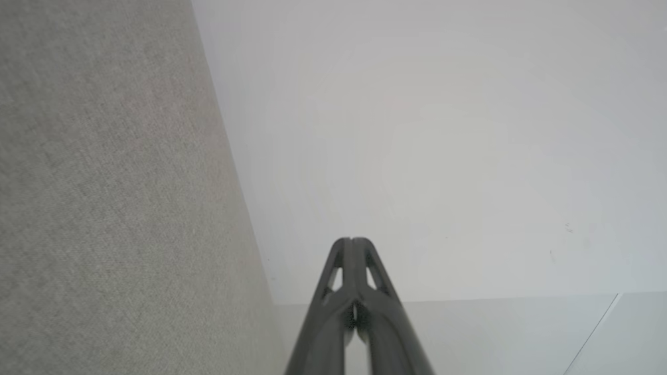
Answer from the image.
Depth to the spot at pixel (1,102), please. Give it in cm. Estimated at 13.9 cm.
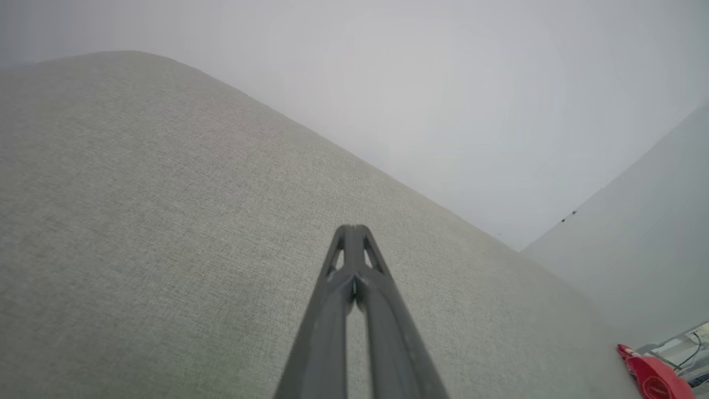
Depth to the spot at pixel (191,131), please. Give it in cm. Estimated at 29.5 cm.
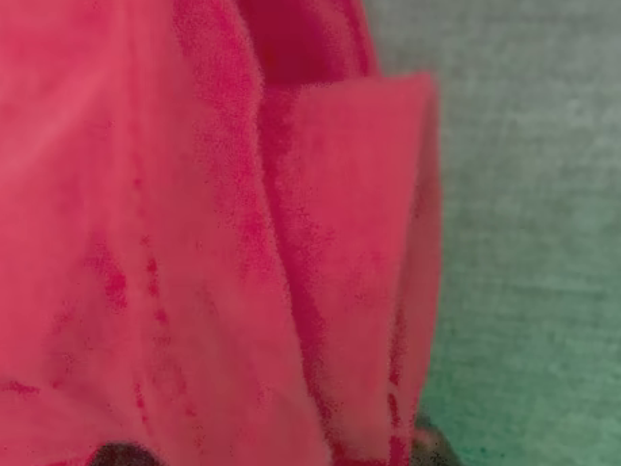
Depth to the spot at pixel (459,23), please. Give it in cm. Estimated at 9.2 cm.
